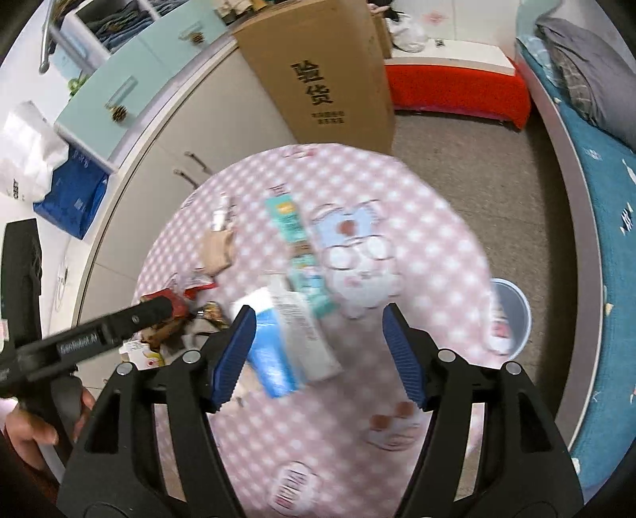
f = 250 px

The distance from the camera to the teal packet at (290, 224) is 270mm.
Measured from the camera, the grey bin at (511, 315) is 566mm away.
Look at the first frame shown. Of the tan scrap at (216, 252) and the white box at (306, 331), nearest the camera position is the white box.
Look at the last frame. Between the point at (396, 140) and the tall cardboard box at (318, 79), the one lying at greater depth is the point at (396, 140).
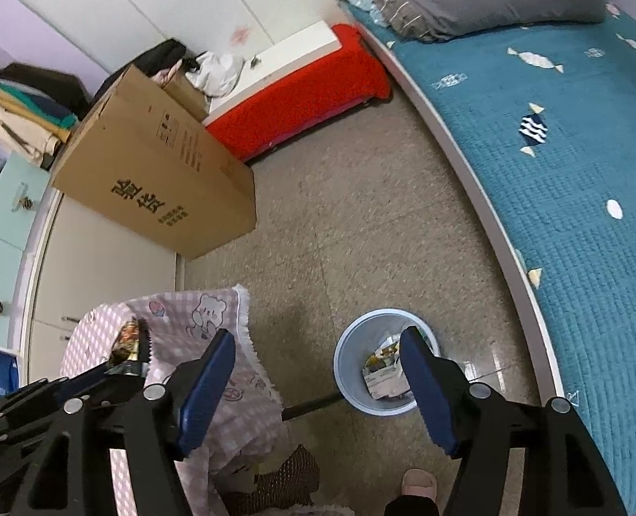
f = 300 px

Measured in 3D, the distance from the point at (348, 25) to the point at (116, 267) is 1496mm.
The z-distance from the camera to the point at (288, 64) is 1024mm.
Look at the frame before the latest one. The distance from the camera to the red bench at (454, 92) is 897mm.
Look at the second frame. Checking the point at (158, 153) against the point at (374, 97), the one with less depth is the point at (158, 153).
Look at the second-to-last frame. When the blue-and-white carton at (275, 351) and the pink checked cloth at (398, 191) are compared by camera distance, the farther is the pink checked cloth.
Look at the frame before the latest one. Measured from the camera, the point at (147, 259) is 387mm away.
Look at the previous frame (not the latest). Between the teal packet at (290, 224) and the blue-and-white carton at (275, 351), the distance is 136mm.
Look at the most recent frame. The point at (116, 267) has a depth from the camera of 1033mm.
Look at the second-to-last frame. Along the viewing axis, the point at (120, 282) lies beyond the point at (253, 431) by 299mm.
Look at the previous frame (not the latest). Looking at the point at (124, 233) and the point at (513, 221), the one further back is the point at (513, 221).
